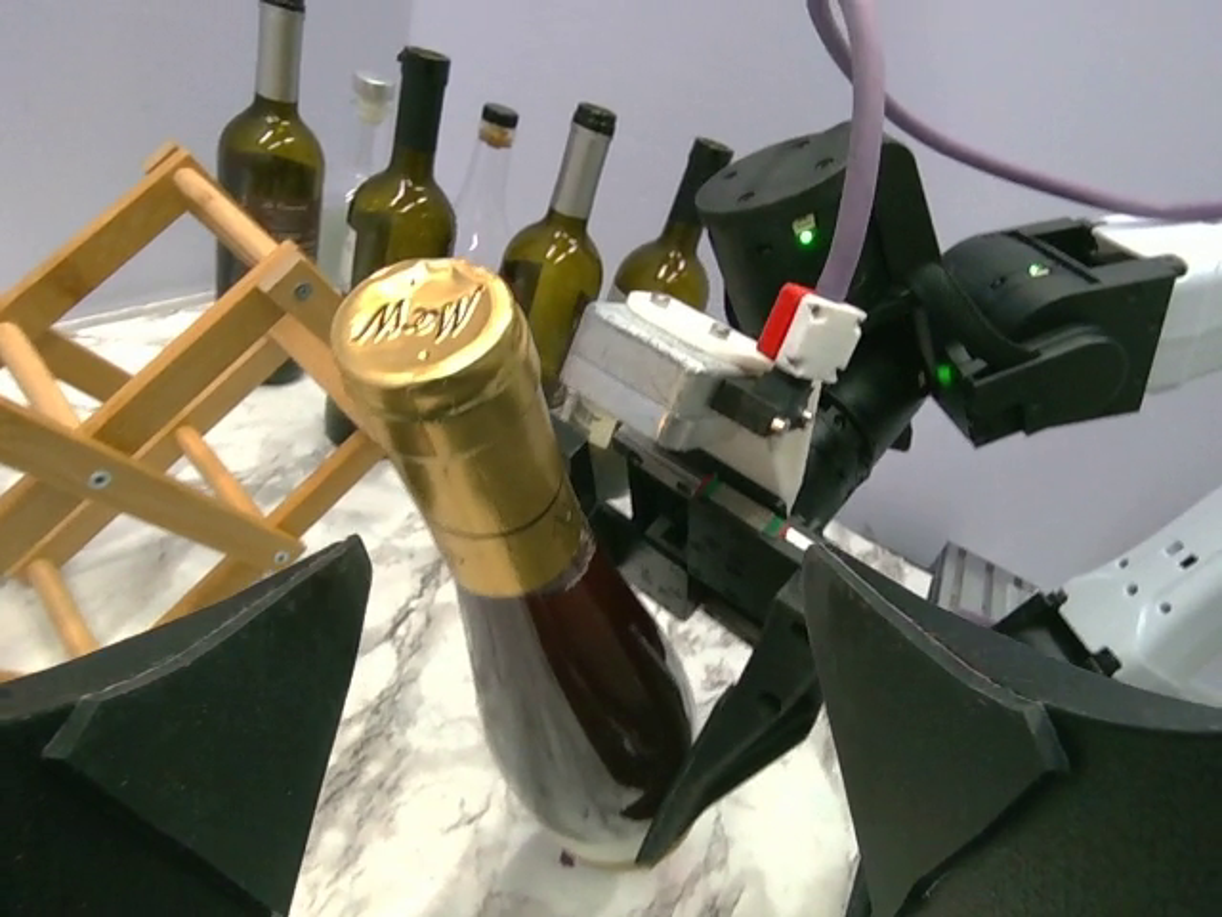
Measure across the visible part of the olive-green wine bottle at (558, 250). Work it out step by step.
True size ≈ 6.1 cm
Edge pixels: (517, 236), (599, 265)
Apparent size = √((599 − 517)² + (265 − 236)²) = 87 px
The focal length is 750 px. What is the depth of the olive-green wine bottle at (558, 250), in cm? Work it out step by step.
Distance from the camera = focal length × true size ÷ apparent size = 750 × 6.1 ÷ 87 = 52.6 cm
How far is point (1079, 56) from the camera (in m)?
0.547
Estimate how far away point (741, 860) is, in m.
0.410
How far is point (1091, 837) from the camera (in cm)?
6.1
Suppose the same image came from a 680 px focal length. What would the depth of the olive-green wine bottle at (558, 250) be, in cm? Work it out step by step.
Distance from the camera = focal length × true size ÷ apparent size = 680 × 6.1 ÷ 87 = 47.7 cm
